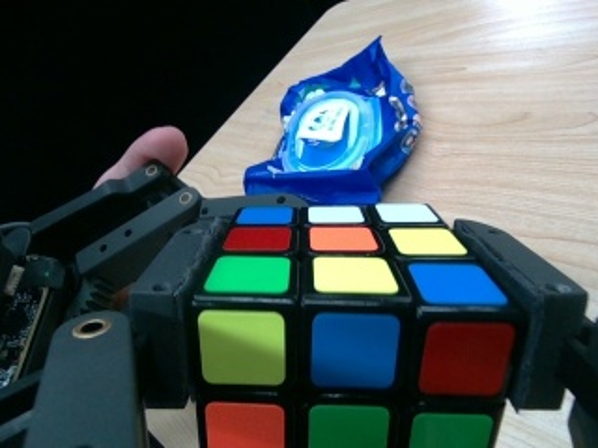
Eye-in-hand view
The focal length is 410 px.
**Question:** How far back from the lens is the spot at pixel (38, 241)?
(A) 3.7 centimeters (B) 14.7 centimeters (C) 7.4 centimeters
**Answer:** (B)

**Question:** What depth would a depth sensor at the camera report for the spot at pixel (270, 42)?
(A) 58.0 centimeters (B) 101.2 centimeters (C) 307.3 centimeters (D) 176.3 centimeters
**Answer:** (B)

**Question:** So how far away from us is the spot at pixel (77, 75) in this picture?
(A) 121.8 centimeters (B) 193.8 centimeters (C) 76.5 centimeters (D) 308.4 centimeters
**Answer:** (C)

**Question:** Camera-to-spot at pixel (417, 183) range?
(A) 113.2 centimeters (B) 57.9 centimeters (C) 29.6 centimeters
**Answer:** (C)

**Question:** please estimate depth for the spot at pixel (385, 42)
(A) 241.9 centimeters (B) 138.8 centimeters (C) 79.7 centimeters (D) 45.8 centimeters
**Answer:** (D)

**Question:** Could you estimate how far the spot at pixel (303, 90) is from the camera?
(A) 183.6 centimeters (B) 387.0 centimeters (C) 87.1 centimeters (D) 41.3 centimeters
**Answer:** (D)

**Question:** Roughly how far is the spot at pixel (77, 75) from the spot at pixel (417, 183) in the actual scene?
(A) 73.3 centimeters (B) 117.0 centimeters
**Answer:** (A)

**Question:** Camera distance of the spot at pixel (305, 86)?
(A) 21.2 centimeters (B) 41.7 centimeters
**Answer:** (B)

